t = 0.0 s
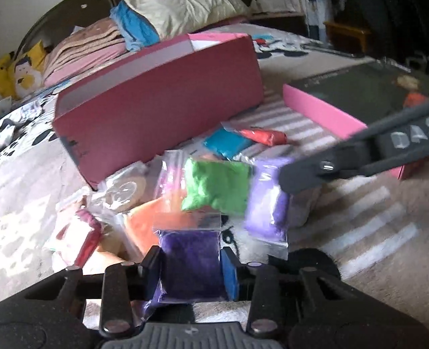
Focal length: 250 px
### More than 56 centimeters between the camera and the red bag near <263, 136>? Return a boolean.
false

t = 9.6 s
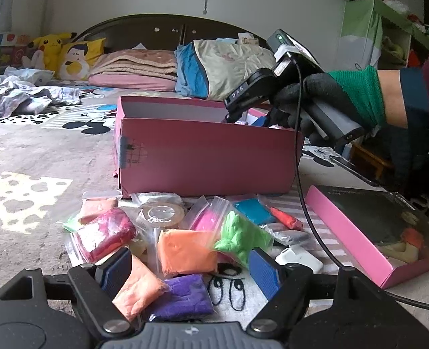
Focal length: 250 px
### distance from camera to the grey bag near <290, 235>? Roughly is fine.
I'd say 25 centimeters.

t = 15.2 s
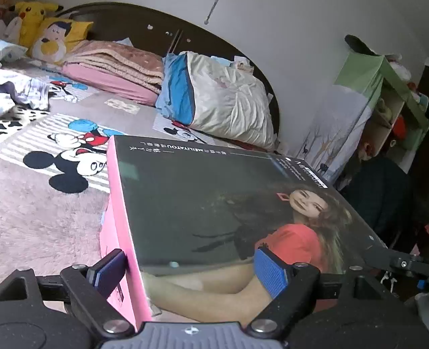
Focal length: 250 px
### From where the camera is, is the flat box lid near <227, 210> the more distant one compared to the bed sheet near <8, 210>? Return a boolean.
false

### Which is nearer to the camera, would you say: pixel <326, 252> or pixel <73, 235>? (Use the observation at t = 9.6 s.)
That's pixel <73, 235>.

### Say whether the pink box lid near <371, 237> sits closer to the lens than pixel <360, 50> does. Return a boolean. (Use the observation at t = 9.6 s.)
true

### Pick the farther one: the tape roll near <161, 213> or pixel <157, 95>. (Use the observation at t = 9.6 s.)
That's pixel <157, 95>.

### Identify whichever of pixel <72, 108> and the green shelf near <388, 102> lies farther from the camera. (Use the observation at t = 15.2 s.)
The green shelf near <388, 102> lies farther out.

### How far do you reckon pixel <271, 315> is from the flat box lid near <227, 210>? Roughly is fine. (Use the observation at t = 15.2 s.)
11 centimeters

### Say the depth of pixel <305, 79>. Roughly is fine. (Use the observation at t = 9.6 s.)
29 centimeters, roughly.

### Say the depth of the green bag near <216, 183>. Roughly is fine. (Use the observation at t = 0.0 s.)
It's about 20 centimeters away.

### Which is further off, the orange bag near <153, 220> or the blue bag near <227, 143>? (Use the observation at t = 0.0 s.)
The blue bag, by depth.

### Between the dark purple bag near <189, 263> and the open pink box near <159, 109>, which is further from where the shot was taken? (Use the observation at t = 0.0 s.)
The open pink box is deeper.

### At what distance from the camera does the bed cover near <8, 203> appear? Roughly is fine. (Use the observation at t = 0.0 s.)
Somewhere near 32 centimeters.

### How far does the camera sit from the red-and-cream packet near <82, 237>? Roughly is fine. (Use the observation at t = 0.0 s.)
Close to 18 centimeters.

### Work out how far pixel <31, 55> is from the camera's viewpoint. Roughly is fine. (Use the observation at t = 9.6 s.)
It's roughly 130 centimeters from the lens.

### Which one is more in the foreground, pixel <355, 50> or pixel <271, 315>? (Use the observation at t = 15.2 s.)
Pixel <271, 315> is nearer.

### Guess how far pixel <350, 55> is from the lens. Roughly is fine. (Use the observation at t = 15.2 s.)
That's 177 centimeters.

